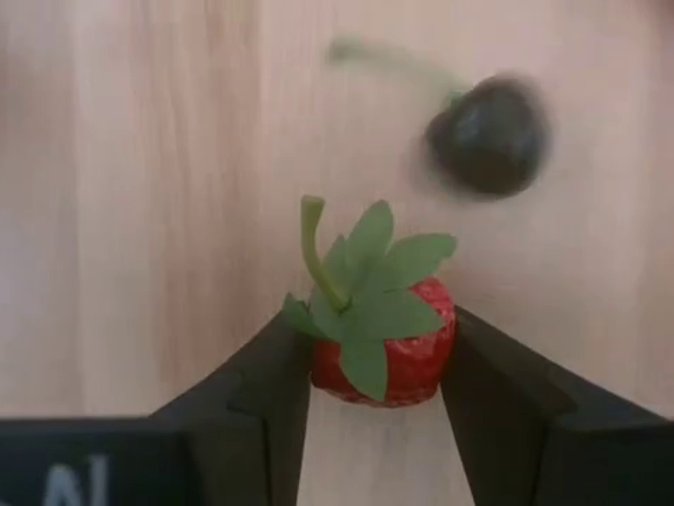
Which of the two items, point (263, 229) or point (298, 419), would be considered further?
point (263, 229)

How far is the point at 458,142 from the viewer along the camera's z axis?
0.306 ft

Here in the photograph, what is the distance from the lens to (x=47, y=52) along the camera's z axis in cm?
11.6

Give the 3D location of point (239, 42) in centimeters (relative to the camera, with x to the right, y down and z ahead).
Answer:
(-2.4, -5.3, 11.3)

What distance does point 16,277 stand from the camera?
0.120 metres

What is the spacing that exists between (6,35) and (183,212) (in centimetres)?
6.6

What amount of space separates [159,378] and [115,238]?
0.125 ft

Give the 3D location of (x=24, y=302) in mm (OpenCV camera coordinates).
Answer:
(-83, 13, 120)

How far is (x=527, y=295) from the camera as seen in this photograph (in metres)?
0.112

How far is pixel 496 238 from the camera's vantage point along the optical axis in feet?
0.368

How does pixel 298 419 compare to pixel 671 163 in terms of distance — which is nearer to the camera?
pixel 298 419

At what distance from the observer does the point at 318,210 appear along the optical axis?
112 mm

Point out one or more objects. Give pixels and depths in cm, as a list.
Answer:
- small red strawberry (384, 349): 8.7 cm

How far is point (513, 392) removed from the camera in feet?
0.220

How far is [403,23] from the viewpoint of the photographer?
11.1 centimetres

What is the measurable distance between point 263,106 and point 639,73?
9.2cm

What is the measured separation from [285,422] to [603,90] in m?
0.105
